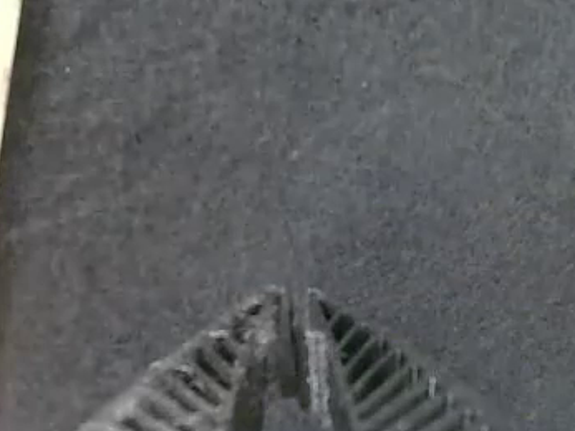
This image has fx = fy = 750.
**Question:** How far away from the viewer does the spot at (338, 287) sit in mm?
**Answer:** 134 mm

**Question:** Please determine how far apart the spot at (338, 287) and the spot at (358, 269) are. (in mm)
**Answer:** 5 mm

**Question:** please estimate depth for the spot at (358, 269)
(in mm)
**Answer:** 133 mm

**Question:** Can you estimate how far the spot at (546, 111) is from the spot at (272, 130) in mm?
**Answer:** 48 mm

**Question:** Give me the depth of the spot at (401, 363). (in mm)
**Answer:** 106 mm

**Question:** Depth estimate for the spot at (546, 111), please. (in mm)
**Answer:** 128 mm

